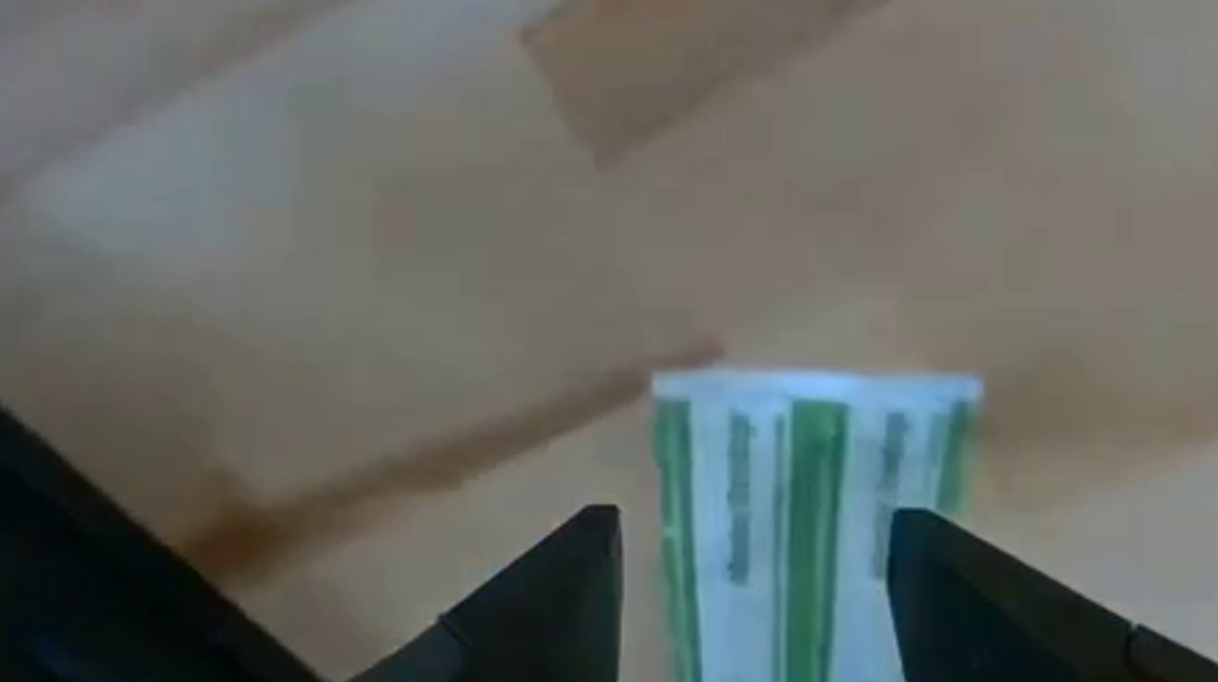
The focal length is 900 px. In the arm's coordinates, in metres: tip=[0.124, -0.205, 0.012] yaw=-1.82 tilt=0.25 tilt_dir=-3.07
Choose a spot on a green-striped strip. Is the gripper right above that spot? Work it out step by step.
Green-striped strip: at (800, 558)
Spot straight below the gripper: (749, 457)
Offset right in the image ≈ 0.009 m
Offset up in the image ≈ -0.018 m
Image right, in the arm's axes = (cos(yaw), sin(yaw)) = (cos(-1.82), sin(-1.82)) = (-0.247, -0.969)
Image up, in the arm's axes = (-sin(yaw), cos(yaw)) = (0.969, -0.247)
Move = offset right × image right + offset up × image up = 0.009 × (-0.247, -0.969) + (-0.018) × (0.969, -0.247) = (-0.020, -0.004) m
Target = tip + move = (0.124, -0.205) + (-0.020, -0.004) = (0.104, -0.209) m
Length of the move = √((-0.020)² + (-0.004)²) = 0.02040 m
Lined up (within 0.02 m)? 0.02040 ≥ 0.02, so no
